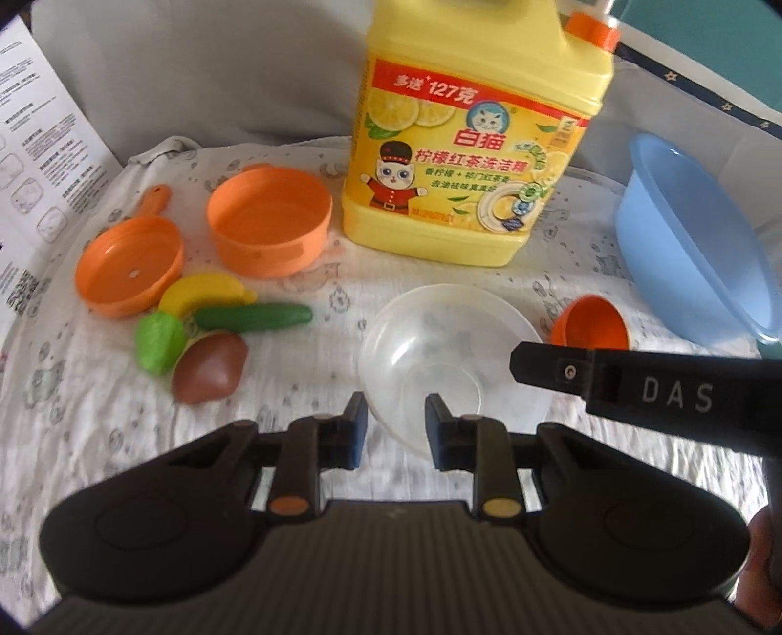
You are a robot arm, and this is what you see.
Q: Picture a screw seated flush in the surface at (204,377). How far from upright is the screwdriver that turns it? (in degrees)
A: 46
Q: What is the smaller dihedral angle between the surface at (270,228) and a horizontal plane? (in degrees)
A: 6
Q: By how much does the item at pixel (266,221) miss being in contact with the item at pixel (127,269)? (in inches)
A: 0.9
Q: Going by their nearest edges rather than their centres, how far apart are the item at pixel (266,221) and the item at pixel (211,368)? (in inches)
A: 1.9
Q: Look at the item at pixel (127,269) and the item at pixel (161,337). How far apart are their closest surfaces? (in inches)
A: 0.9
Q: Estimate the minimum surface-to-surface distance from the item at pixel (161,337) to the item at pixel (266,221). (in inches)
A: 2.1
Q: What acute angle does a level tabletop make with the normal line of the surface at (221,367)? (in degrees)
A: 42
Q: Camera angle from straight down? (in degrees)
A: 33
